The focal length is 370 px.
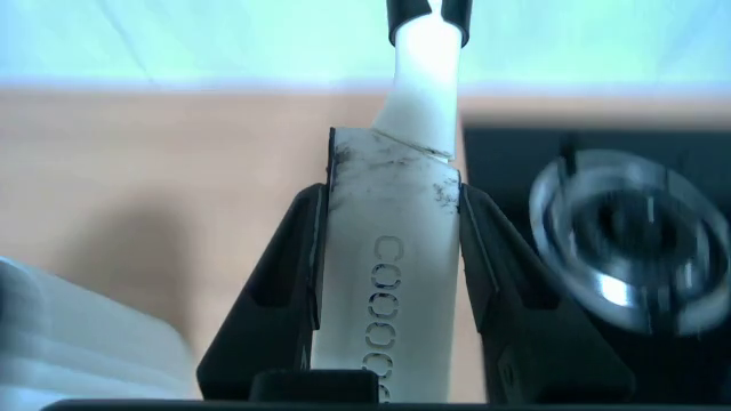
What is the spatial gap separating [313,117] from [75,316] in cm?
41.2

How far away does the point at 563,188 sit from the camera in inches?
18.05

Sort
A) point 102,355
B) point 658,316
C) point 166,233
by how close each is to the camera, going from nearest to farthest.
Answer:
point 102,355 → point 658,316 → point 166,233

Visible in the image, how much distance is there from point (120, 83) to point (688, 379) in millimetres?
821

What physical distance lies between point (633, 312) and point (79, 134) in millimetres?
842

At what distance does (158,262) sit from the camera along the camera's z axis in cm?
47.1

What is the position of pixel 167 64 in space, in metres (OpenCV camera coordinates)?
(-0.291, -0.210, 0.546)

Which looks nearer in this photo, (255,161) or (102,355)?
(102,355)

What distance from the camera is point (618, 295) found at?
379 millimetres

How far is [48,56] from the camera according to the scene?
557 mm

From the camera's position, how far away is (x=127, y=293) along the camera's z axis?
1.467ft

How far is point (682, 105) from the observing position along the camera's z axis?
50.0cm

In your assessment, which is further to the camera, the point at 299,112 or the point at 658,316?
the point at 299,112

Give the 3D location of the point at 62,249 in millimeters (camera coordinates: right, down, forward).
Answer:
(-405, 60, 494)

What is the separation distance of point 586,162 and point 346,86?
1.121 feet

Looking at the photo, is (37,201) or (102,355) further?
(37,201)

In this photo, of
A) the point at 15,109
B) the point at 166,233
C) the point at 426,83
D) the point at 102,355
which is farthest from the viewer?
the point at 15,109

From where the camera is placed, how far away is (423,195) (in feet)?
0.408

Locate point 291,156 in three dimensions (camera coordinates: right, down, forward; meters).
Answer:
(-0.107, -0.073, 0.561)

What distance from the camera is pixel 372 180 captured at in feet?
0.413

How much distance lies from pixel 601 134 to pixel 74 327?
61.3cm

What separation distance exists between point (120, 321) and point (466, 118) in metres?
0.483

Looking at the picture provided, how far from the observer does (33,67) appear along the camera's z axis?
0.579 m
